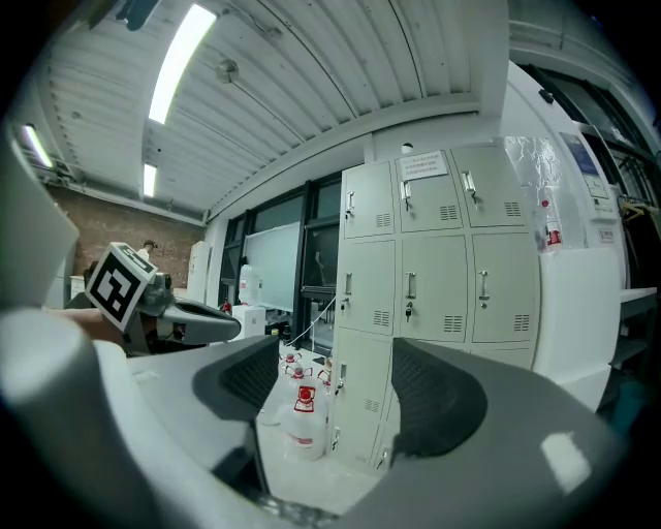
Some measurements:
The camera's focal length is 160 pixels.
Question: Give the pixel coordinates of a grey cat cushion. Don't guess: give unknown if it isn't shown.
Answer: unknown

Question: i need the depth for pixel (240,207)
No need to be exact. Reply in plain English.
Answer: Pixel (240,207) sits about 9 feet away.

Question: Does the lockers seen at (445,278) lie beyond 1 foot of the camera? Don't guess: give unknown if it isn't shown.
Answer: yes

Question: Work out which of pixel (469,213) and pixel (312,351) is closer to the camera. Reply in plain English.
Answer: Pixel (469,213) is the nearer one.

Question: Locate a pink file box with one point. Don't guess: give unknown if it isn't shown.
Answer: unknown

